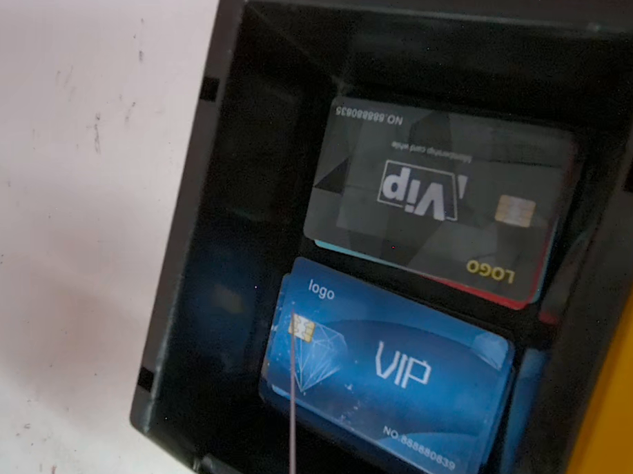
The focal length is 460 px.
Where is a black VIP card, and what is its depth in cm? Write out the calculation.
Position in the image: (437, 192)
Opposite edges: (317, 168), (555, 223)
Size in the image = √((555 − 317)² + (223 − 168)²) = 244 px
Physical size ≈ 8.6 cm
Depth = focal length × physical size / size in the image = 460 × 8.6 / 244 = 16.2 cm
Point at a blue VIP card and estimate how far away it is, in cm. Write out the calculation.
Position in the image: (400, 373)
Opposite edges: (357, 439), (412, 301)
Size in the image = √((412 − 357)² + (439 − 301)²) = 149 px
Physical size ≈ 5.6 cm
Depth = focal length × physical size / size in the image = 460 × 5.6 / 149 = 17.3 cm
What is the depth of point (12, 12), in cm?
31.1
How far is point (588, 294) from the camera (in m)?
0.097
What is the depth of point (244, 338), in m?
0.186
